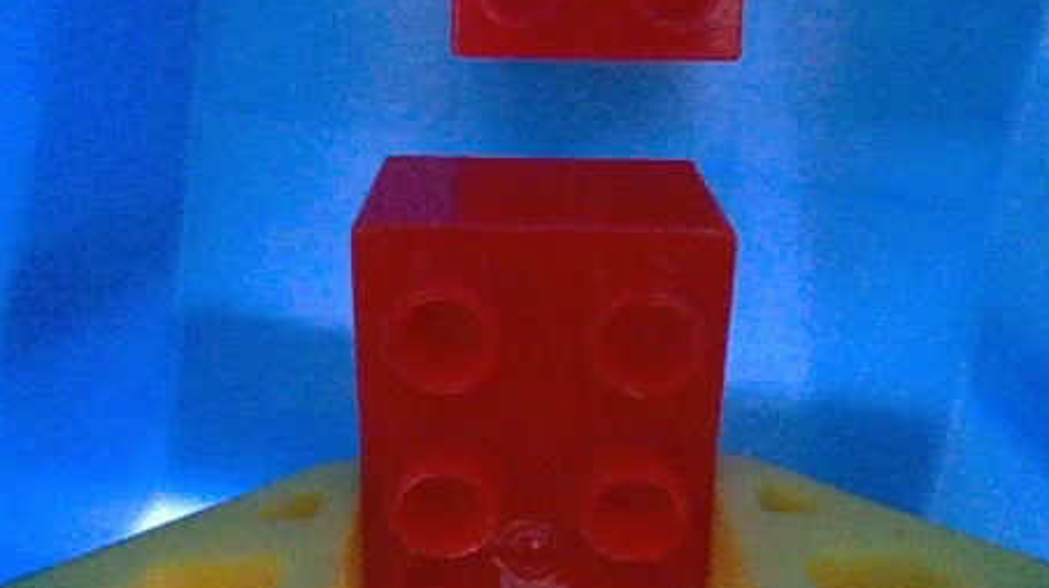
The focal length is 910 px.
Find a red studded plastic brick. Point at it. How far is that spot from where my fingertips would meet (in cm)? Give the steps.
Where the fingertips would meet: at (535, 505), depth ~ 9.3 cm
Red studded plastic brick: at (543, 303), depth ~ 7.6 cm
Ahead = object depth - fingertip depth = 7.6 - 9.3 = -1.7 cm
Right of the fingertips ~ 0.0 cm
Down from the fingertips ~ -2.3 cm
Distance = sqrt(ahead**2 + right**2 + down**2) = sqrt((-1.7)**2 + 0.0**2 + (-2.3)**2) = 2.9 cm
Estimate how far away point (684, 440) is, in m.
0.079
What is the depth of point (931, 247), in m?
0.139
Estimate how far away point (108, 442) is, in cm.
13.1
